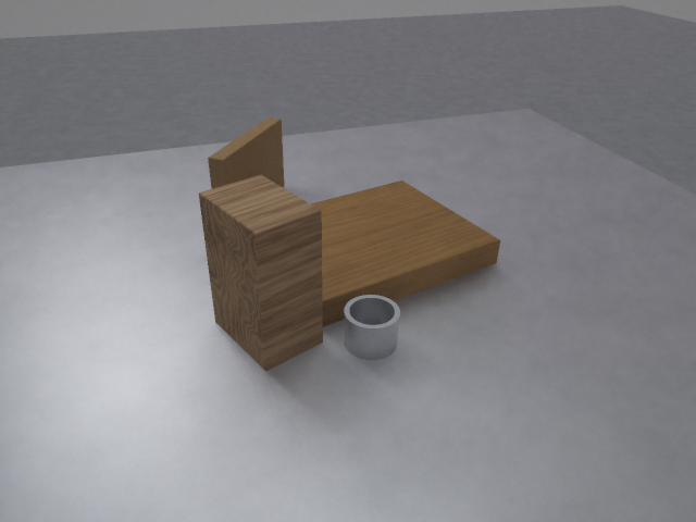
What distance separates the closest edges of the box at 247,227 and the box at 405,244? 0.01m.
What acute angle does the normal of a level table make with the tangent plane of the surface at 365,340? 1 degree.
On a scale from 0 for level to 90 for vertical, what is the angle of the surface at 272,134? 89 degrees.
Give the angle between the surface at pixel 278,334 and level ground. 90 degrees.
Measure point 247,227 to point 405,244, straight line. 0.22m.
